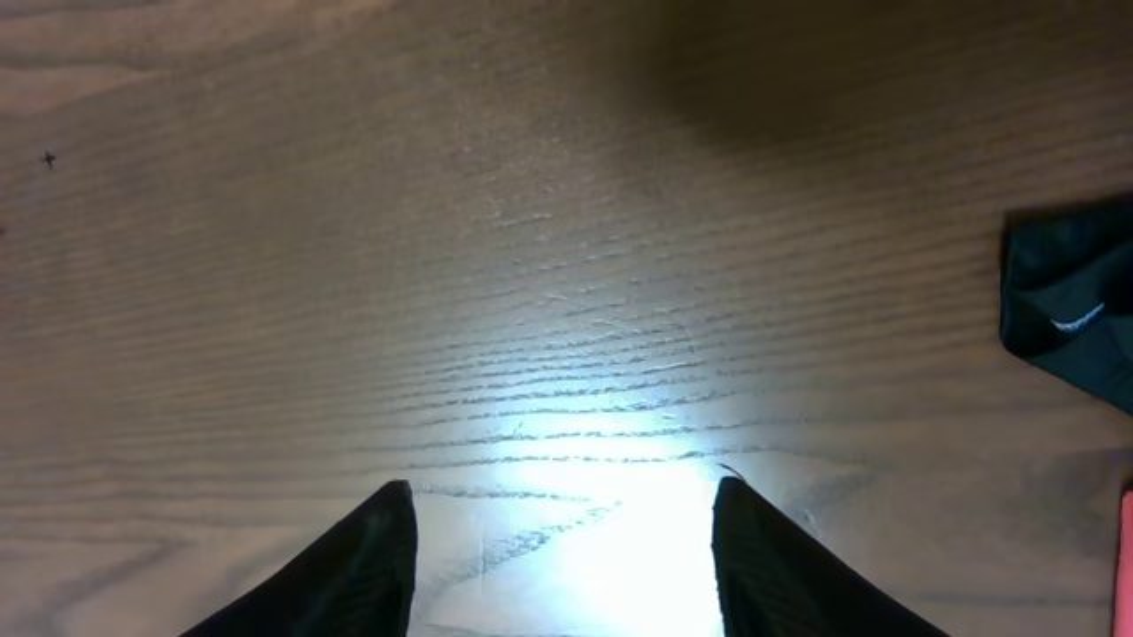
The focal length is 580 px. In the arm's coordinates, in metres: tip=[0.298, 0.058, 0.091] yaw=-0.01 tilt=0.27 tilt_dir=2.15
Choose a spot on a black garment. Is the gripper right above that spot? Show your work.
Black garment: pixel (1068, 245)
Going straight down, the gripper lands at: (609, 357)
Gap right in the image ≈ 0.130 m
Gap up in the image ≈ 0.040 m
Image right, in the arm's axes = (cos(yaw), sin(yaw)) = (cos(-0.01), sin(-0.01)) = (1.000, -0.010)
Image up, in the arm's axes = (-sin(yaw), cos(yaw)) = (0.010, 1.000)
Move = gap right × image right + gap up × image up = 0.130 × (1.000, -0.010) + 0.040 × (0.010, 1.000) = (0.130, 0.039) m
Target = tip + move = (0.298, 0.058) + (0.130, 0.039) = (0.428, 0.097) m
Length of the move = √(0.130² + 0.039²) = 0.136 m
Lined up (within 0.02 m)? 0.136 ≥ 0.02, so no
